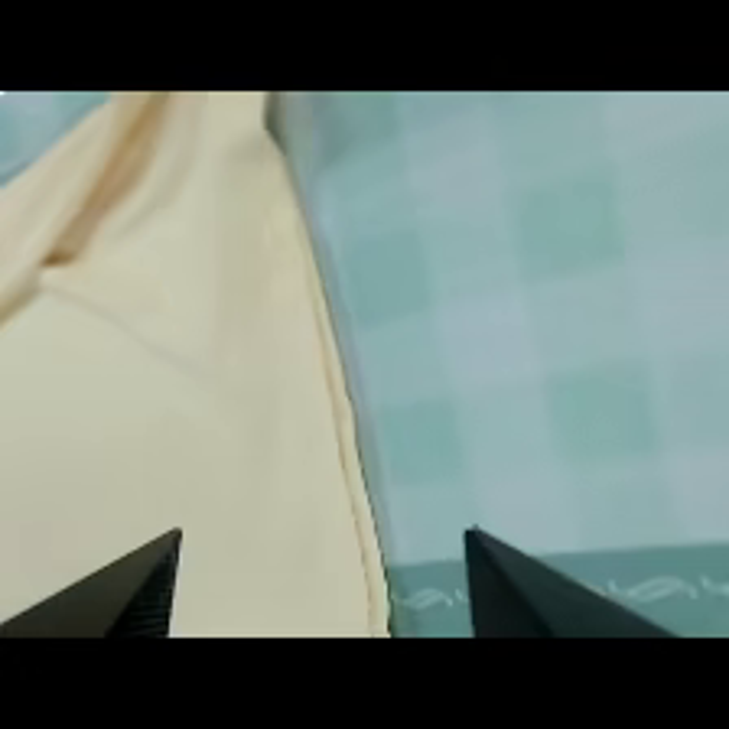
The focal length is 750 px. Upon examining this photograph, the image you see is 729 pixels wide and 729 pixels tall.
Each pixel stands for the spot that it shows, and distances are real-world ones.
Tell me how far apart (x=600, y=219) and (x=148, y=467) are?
289 millimetres

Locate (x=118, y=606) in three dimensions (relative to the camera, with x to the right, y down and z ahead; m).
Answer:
(-0.039, 0.040, 0.147)

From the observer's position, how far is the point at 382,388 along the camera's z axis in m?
0.359

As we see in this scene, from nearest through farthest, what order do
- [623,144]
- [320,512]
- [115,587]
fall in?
[115,587] → [623,144] → [320,512]

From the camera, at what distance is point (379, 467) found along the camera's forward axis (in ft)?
1.214

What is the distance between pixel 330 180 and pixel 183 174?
90 mm

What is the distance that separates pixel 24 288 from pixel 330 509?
24.8cm

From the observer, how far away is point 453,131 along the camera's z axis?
316 millimetres

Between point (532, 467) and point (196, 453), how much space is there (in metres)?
0.192

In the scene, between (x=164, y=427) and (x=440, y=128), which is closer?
(x=440, y=128)

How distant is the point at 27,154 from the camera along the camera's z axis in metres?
0.454

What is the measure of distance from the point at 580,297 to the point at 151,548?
8.20 inches

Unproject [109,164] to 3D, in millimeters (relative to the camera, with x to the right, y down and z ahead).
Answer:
(-116, -135, 419)

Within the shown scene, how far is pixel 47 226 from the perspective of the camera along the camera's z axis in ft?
1.487

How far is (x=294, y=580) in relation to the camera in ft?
1.350

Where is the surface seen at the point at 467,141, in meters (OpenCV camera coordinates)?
(0.063, -0.111, 0.314)

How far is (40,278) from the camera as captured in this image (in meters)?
0.470

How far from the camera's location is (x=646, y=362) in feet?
0.970

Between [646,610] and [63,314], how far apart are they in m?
0.363

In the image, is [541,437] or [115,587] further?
[541,437]

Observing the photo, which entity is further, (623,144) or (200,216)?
(200,216)

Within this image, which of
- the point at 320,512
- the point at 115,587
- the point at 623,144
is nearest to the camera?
the point at 115,587

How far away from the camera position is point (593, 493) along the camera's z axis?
318mm
